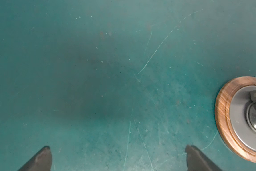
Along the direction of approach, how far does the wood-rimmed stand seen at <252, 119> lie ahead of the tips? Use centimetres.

6.7 centimeters from the fingertips.

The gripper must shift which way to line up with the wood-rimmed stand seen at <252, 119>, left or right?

Right, as far as I can tell.

